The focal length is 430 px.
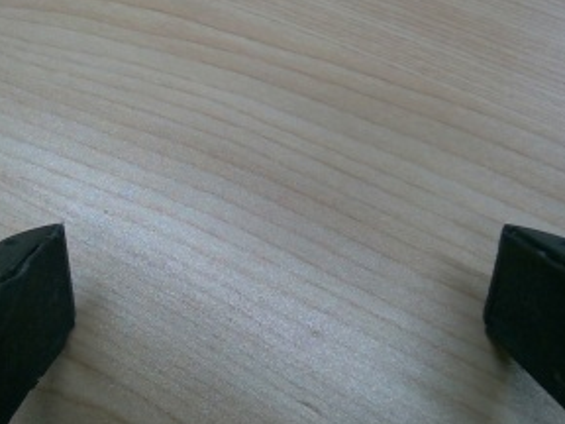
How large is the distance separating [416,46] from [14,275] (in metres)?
0.128

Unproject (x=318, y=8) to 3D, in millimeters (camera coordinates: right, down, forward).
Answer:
(12, -67, 142)

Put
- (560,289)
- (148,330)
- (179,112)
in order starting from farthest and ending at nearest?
(179,112)
(148,330)
(560,289)

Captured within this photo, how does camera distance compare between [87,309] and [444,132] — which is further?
[444,132]

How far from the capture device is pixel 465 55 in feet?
0.448

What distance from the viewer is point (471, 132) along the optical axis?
0.123 m

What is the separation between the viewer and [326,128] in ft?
0.393

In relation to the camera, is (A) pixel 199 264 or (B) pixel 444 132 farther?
(B) pixel 444 132

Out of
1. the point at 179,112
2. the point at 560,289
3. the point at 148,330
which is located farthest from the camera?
the point at 179,112

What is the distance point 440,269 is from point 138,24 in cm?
11.5

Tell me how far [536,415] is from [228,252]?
0.072m

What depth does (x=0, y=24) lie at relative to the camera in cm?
13.0

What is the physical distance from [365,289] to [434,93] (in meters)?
0.065

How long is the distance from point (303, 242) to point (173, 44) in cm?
7.6

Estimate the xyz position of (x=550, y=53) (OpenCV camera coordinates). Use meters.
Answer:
(0.082, -0.049, 0.139)

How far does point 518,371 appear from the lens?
9.5 centimetres

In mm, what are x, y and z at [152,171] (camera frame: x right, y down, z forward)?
(-34, -11, 109)

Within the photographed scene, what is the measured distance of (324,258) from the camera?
0.102 m

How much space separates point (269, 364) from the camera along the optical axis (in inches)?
3.58

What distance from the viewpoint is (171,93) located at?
122 mm

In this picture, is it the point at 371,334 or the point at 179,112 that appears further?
the point at 179,112

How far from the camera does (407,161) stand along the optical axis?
11.7 cm
